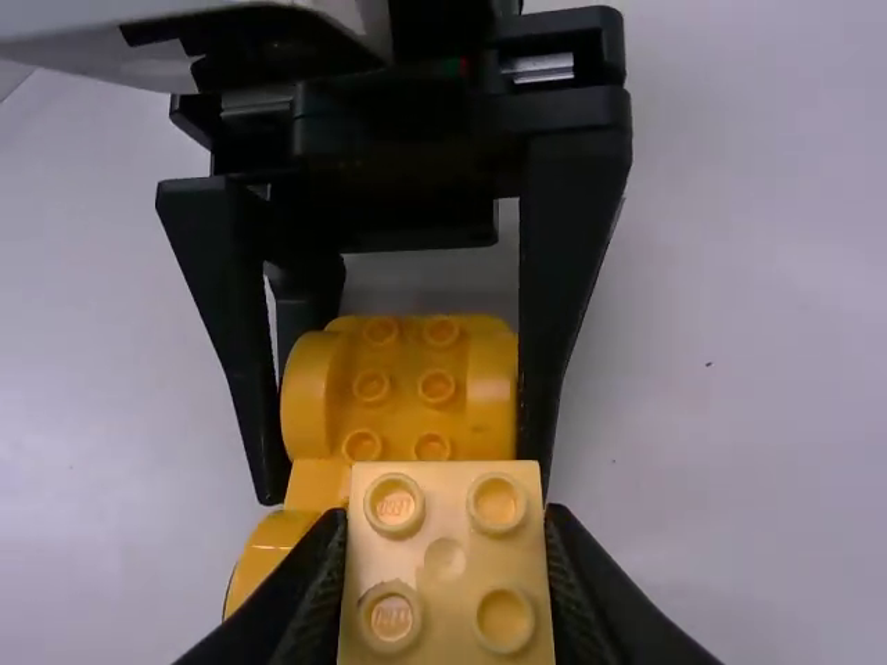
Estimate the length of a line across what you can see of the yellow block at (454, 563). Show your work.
Physical size ~ 3.1 cm
Edge pixels: (347, 563), (545, 563)
Size in the image = 545 - 347 = 198 px
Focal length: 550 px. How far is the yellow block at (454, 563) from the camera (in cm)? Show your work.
Depth = focal length * physical size / size in the image = 550 * 3.1 / 198 = 8.6 cm
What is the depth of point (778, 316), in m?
0.15
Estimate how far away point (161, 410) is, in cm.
16.7
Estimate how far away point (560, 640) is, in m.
0.08
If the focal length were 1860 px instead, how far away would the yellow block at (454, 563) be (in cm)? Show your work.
Depth = focal length * physical size / size in the image = 1860 * 3.1 / 198 = 29.1 cm
